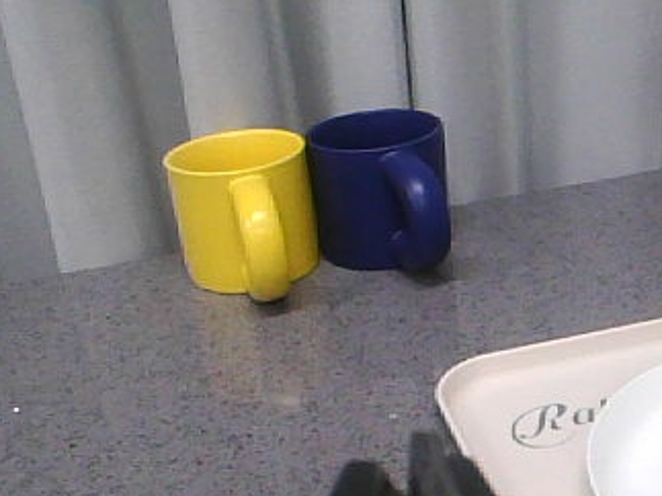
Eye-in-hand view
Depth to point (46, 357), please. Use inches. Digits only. 23.3
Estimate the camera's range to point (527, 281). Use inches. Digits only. 23.5
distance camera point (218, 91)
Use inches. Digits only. 26.4
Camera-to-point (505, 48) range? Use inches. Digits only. 27.3
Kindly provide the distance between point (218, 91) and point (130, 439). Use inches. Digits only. 10.4
